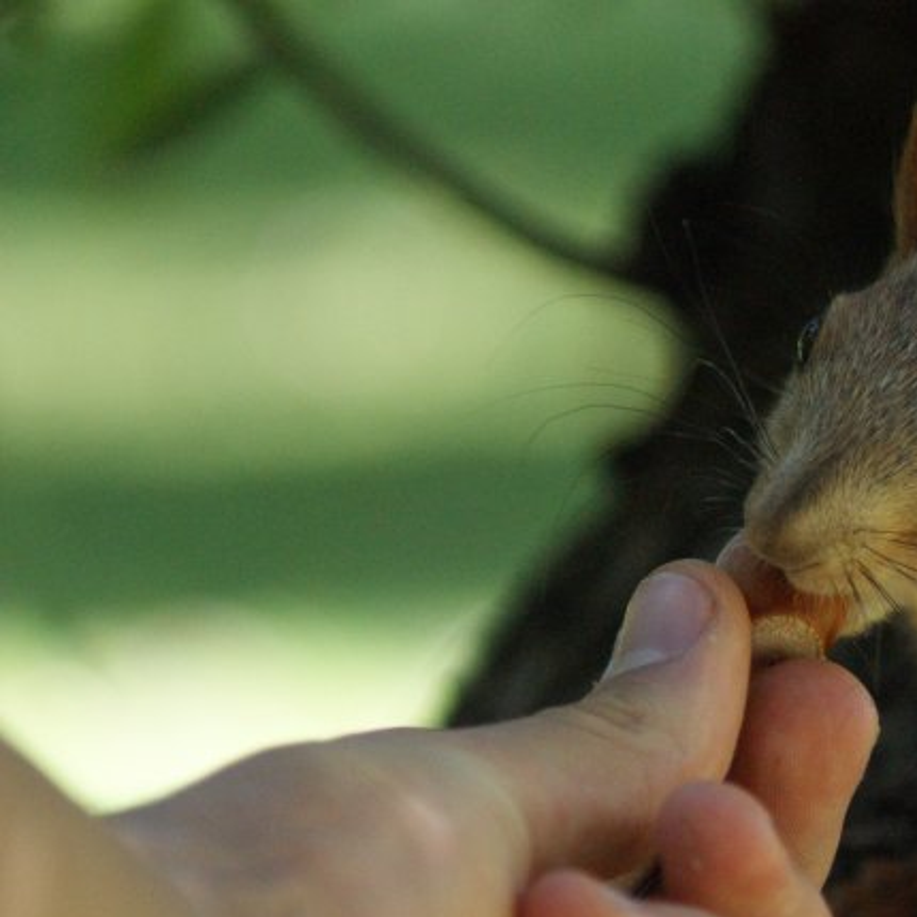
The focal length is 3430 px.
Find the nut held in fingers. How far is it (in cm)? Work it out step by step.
Position in the image: (779, 608)
Edges: (724, 547), (826, 653)
Size in the image = √((826 - 724)² + (653 - 547)²) = 147 px
Actual size ≈ 1.4 cm
Depth = focal length × actual size / size in the image = 3430 × 1.4 / 147 = 32.7 cm
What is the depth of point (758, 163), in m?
0.48
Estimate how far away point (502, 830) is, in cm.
26.9
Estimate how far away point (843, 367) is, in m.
0.35
